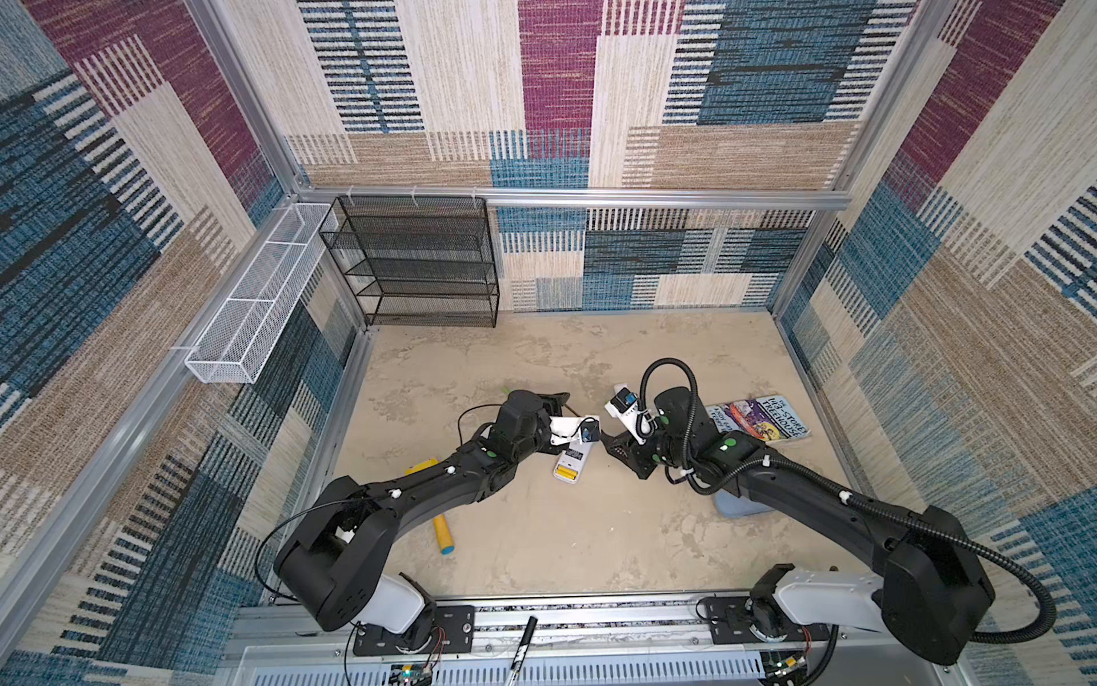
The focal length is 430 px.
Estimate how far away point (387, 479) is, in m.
0.515
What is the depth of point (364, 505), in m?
0.479
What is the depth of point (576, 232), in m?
1.082
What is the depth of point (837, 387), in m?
1.029
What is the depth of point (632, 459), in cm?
72.0
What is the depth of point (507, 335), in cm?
119.1
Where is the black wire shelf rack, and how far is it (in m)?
(406, 261), 1.130 m
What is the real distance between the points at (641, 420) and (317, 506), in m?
0.480
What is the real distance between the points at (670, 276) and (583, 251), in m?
0.257
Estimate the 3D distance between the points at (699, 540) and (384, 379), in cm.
81.1
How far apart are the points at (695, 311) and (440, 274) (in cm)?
73.4
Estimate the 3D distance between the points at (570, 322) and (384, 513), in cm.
83.6
